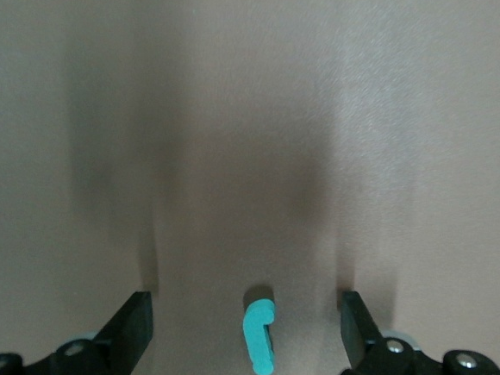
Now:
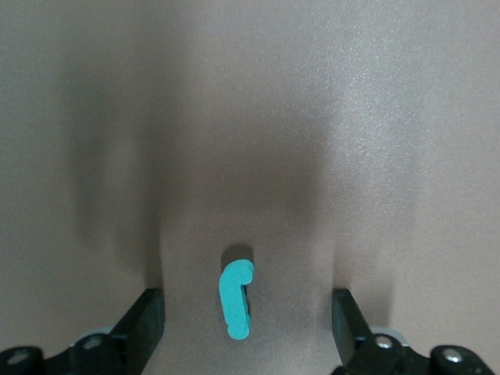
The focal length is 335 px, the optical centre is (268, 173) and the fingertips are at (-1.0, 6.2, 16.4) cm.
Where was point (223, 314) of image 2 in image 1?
[248, 352]
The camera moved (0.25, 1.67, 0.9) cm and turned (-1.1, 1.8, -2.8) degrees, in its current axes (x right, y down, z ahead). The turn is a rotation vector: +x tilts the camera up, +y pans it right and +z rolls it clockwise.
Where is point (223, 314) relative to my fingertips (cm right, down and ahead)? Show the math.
Match in image 1: (248, 352)
Lens distortion: small
Corrected for the turn = (248, 352) rotated by (1.1, -1.8, 2.8) degrees = (229, 343)
Parallax in y = 343 - 314 = 29 px
Pixels from centre = 343 - 173 = 170 px
Depth = (focal length × move down - pixels from centre × move ahead) / parallax = (335 × 1.67 - 170 × 0.9) / 29 = (559.45 - 153) / 29 = 406.45 / 29 = 14.0 cm
Right of the camera = (x - centre x) × depth / focal length = (223 - 268) × 14.0 / 335 = -1.9 cm
Down from the camera = (y - centre y) × depth / focal length = (314 - 173) × 14.0 / 335 = 5.9 cm
Offset = (right, down, depth) - fingertips = (-1.9, 5.9, 14.0) - (-1.0, 6.2, 16.4) = (-0.9, -0.3, -2.4) cm
Between the fingers? yes
